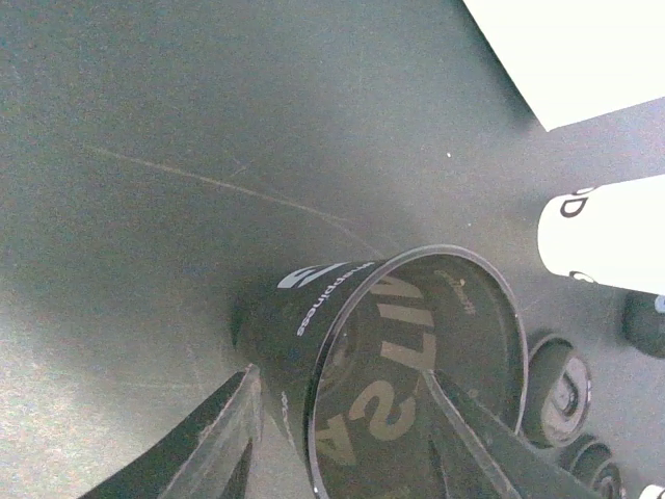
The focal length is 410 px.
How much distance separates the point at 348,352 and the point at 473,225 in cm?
12.5

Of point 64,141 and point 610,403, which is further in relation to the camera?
point 610,403

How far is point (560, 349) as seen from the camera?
0.970 feet

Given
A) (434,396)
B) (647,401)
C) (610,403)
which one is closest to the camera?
(434,396)

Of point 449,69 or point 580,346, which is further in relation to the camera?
point 580,346

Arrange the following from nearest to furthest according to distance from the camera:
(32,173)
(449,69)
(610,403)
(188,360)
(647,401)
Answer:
(32,173), (188,360), (449,69), (610,403), (647,401)

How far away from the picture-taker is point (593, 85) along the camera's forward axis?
0.796ft

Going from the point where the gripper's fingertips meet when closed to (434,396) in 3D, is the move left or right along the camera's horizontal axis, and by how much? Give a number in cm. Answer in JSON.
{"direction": "right", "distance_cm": 2.1}

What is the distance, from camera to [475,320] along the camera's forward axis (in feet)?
0.499

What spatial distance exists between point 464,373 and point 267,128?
136mm

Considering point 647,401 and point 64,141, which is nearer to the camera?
point 64,141

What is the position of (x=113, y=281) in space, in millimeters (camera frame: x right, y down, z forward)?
(-83, 12, 157)

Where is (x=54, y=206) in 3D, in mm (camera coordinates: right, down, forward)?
(-100, -16, 146)

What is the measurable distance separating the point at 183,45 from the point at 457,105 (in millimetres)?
165

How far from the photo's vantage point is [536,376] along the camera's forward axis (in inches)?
11.15

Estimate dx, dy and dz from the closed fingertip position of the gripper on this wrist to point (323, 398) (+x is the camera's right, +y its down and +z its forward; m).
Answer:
(-0.005, 0.036, 0.093)

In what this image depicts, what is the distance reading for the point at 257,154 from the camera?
0.611 ft

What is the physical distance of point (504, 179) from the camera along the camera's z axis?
0.279 metres

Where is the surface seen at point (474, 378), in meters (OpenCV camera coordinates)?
(0.056, 0.049, 0.156)

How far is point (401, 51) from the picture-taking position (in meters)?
0.229

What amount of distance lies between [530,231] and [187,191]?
0.797ft

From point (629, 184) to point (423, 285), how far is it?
0.655 ft

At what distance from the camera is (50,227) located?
0.478 feet

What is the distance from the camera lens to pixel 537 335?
0.306m

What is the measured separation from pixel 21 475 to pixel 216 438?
0.120 metres

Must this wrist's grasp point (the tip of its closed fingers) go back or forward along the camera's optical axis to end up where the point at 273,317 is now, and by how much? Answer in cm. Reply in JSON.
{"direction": "forward", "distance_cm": 4.7}

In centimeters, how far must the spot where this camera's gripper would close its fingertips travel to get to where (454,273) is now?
6.5
